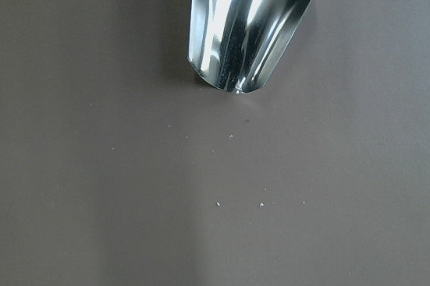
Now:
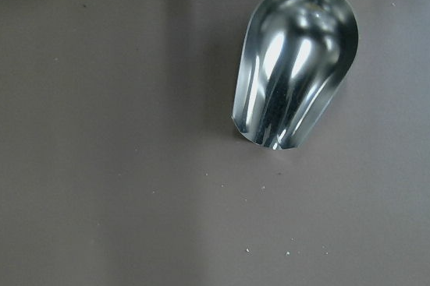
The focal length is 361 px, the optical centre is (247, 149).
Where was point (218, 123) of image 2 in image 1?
[177, 70]
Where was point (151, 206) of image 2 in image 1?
[112, 163]
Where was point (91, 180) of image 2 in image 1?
[47, 139]
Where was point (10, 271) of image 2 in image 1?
out of view
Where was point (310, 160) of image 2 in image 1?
[279, 103]
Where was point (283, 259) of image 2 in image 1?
[257, 211]
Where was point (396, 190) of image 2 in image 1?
[375, 131]
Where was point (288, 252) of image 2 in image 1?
[262, 204]
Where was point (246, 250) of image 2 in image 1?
[217, 204]
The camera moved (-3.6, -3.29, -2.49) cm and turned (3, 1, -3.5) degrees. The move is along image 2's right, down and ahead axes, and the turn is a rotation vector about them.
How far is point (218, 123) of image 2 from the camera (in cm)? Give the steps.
Same point in image 1: (177, 70)
Lens distortion: small
Corrected for the turn = (177, 70) rotated by (-3, -1, 3.5) degrees = (176, 85)
Parallax in x = 176 − 218 = -42 px
Pixels from centre = 176 − 247 = -71 px
Depth = (focal length × move right − pixels from centre × move ahead) / parallax = (361 × (-3.6) − (-71) × (-2.49)) / (-42) = (-1299.6 − 176.79) / (-42) = -1476.39 / (-42) = 35.2 cm
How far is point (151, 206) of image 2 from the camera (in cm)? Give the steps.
Same point in image 1: (112, 163)
Lens distortion: small
Corrected for the turn = (112, 163) rotated by (-3, -1, 3.5) degrees = (103, 174)
Parallax in x = 103 − 151 = -48 px
Pixels from centre = 103 − 247 = -144 px
Depth = (focal length × move right − pixels from centre × move ahead) / parallax = (361 × (-3.6) − (-144) × (-2.49)) / (-48) = (-1299.6 − 358.56) / (-48) = -1658.16 / (-48) = 34.5 cm
